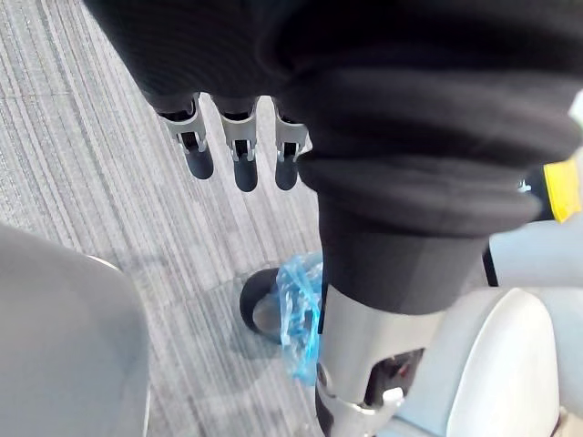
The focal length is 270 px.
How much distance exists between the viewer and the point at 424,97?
0.150 feet

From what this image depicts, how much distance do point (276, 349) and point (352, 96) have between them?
71.5 cm

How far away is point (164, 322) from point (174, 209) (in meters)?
0.23

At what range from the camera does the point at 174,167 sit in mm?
585

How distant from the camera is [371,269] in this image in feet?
0.20

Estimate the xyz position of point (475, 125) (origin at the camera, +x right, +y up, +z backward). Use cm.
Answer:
(3.0, 1.7, -4.6)

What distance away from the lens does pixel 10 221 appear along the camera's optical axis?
420mm

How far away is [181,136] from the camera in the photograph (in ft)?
0.47

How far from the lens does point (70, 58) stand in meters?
0.50

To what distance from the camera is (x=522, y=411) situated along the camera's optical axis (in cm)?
60.4

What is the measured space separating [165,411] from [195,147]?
0.58 metres

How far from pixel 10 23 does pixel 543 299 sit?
152.6 centimetres

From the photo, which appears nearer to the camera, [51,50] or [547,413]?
[51,50]

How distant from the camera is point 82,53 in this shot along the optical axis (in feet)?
1.67

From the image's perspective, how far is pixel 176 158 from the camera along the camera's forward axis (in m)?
0.59

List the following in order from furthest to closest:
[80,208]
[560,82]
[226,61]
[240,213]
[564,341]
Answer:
[564,341], [240,213], [80,208], [226,61], [560,82]

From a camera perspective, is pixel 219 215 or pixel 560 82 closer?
pixel 560 82

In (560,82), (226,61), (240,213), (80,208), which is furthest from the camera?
(240,213)

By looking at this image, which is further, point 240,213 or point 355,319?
point 240,213

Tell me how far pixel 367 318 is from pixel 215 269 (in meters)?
0.59

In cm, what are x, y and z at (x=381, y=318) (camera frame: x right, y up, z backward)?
(2.0, -2.2, -6.5)

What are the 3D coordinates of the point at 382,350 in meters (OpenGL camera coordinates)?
(0.021, -0.031, -0.069)

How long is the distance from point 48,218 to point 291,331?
0.44 m
